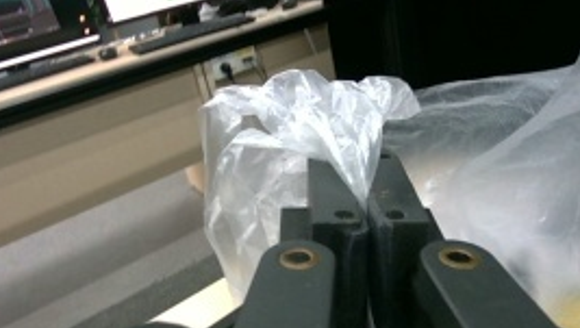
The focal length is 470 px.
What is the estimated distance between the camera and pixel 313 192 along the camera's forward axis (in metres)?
0.095

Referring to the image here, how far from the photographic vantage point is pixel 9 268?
6.707 feet

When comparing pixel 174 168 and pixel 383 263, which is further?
pixel 174 168

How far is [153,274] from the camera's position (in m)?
1.797

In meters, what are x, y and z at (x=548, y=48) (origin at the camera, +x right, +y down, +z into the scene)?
(0.618, -0.275, 1.088)

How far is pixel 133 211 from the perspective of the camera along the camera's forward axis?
228.5cm

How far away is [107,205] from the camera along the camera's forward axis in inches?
94.57

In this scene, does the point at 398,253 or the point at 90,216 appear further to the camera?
the point at 90,216

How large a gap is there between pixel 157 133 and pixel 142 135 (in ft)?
0.172

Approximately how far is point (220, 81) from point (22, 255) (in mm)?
1230

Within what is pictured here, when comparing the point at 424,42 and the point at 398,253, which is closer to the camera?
the point at 398,253

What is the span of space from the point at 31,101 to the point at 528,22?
1135 millimetres

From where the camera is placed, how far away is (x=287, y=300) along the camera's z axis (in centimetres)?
6.4

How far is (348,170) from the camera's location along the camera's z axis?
0.106 m

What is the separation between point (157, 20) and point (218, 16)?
0.241 m

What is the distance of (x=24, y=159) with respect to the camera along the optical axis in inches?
56.32

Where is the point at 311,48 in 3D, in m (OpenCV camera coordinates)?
(0.087, -0.457, 1.856)

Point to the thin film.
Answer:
(329, 120)
